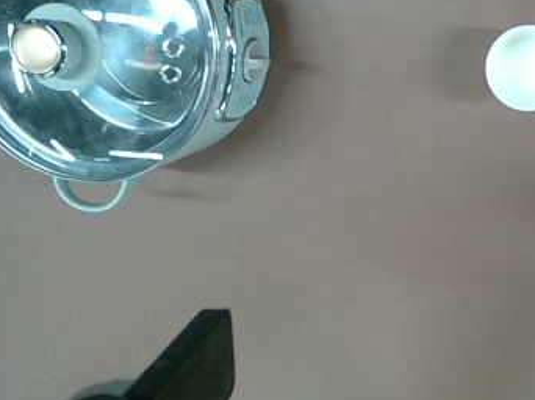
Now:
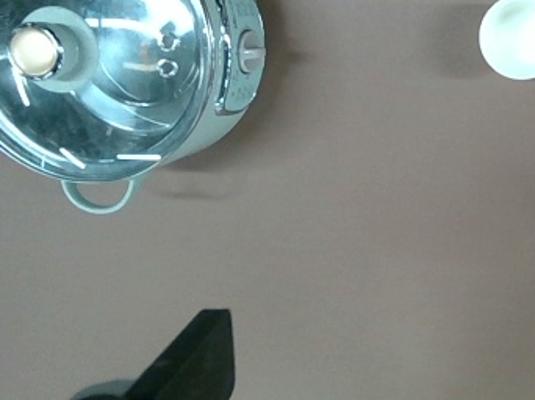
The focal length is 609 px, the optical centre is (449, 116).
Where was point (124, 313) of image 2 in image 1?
[105, 307]
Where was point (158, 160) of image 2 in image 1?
[155, 161]
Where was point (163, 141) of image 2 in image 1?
[162, 143]
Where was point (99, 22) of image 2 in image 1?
[102, 16]
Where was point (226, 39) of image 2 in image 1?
[231, 45]
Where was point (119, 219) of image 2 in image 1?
[110, 218]
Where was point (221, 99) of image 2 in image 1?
[222, 106]
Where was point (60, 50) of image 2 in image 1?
[63, 49]
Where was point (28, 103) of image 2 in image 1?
[26, 97]
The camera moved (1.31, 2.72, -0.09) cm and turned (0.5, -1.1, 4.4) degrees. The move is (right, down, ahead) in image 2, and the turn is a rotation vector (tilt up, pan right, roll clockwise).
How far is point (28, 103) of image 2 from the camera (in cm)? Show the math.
In image 1: (26, 97)
Lens distortion: too large to triangulate
Estimated depth ≈ 54.2 cm
